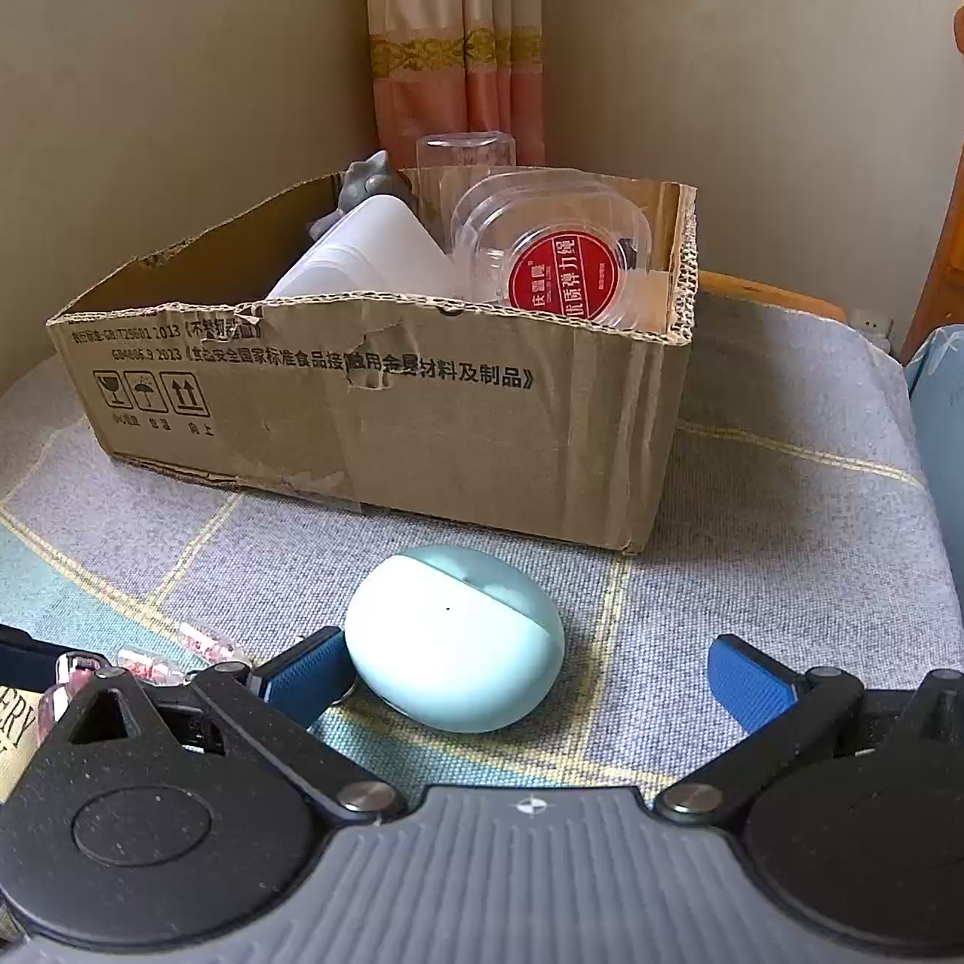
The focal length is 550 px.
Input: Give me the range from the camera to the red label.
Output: 0.187 m.
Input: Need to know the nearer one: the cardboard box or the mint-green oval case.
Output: The mint-green oval case.
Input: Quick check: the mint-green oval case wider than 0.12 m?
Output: No.
